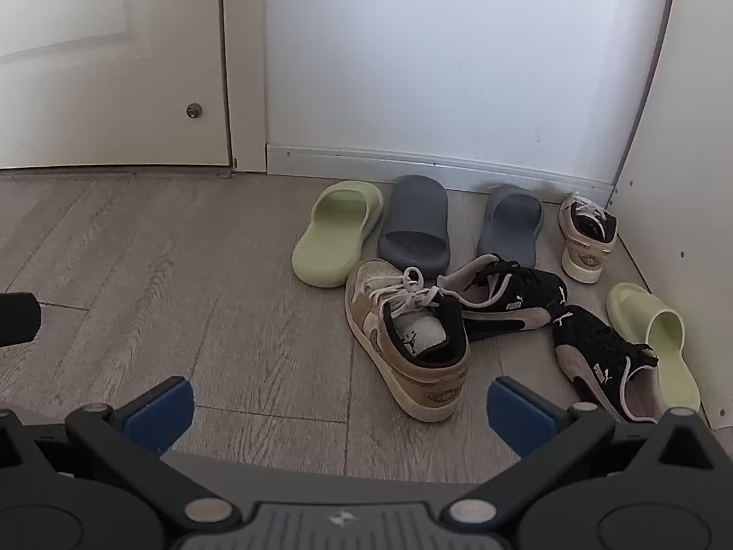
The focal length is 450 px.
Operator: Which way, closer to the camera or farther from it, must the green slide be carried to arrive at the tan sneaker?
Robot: closer
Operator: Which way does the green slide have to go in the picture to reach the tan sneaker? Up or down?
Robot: down
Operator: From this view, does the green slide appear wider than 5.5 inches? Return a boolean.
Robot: false
